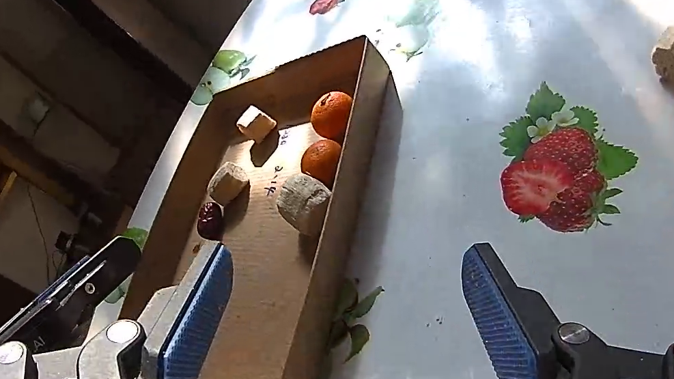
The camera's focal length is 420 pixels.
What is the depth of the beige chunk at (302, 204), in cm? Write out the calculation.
Real size ≈ 3.3 cm
Endpoints: (292, 225), (315, 179)
Apparent size = √((315 − 292)² + (225 − 179)²) = 51 px
Distance = focal length × real size ÷ apparent size = 420 × 3.3 ÷ 51 = 27.2 cm
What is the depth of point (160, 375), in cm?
6.8
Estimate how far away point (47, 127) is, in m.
1.631
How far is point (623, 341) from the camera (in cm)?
13.1
